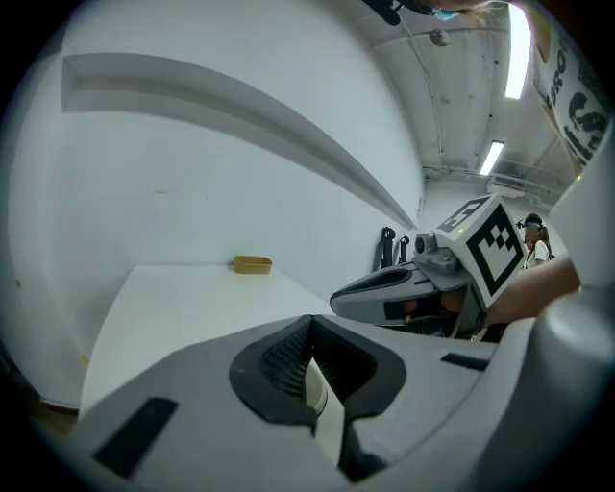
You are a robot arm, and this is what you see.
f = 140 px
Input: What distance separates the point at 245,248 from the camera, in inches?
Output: It's roughly 26.8 inches from the lens.
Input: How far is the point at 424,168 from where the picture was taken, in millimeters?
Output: Depth: 3115 millimeters.
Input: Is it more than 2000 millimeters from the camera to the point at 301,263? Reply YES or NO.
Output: NO
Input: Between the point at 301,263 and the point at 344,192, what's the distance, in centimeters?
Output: Approximately 67.6 centimeters.
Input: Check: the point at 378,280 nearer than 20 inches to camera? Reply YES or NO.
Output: YES
